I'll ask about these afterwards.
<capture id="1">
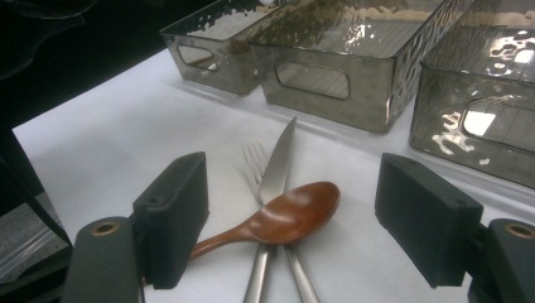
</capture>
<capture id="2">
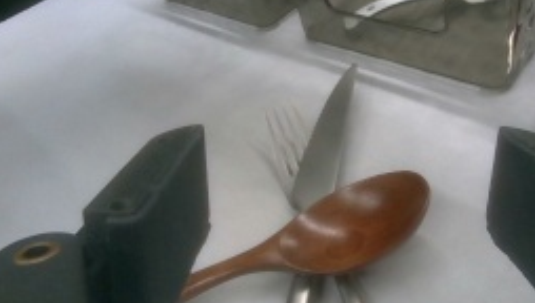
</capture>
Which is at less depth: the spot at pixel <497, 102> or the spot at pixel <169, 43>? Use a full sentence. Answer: Between the spot at pixel <497, 102> and the spot at pixel <169, 43>, the one closer to the camera is the spot at pixel <497, 102>.
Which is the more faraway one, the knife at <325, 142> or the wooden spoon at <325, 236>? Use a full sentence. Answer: Of the two, the knife at <325, 142> and the wooden spoon at <325, 236>, the farther is the knife.
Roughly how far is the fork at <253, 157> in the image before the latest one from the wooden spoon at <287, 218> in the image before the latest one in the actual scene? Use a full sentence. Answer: The fork at <253, 157> in the image before the latest one and the wooden spoon at <287, 218> in the image before the latest one sit about 0.102 meters from each other.
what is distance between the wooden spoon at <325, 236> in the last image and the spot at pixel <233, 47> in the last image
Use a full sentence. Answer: From the wooden spoon at <325, 236> in the last image to the spot at pixel <233, 47> in the last image it is 0.209 meters.
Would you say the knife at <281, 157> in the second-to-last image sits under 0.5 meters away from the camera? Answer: yes
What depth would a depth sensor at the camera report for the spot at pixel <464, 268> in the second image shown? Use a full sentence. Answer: The spot at pixel <464, 268> in the second image shown is at a depth of 0.184 meters.
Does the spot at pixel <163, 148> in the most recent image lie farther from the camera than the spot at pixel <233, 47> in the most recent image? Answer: no
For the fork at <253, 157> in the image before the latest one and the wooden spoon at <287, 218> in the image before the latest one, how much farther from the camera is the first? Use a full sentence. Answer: Subtracting the depth of the wooden spoon at <287, 218> in the image before the latest one from that of the fork at <253, 157> in the image before the latest one gives 0.090 meters.
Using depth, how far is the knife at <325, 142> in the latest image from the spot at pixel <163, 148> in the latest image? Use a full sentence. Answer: Going straight from the knife at <325, 142> in the latest image to the spot at pixel <163, 148> in the latest image covers 0.158 meters.
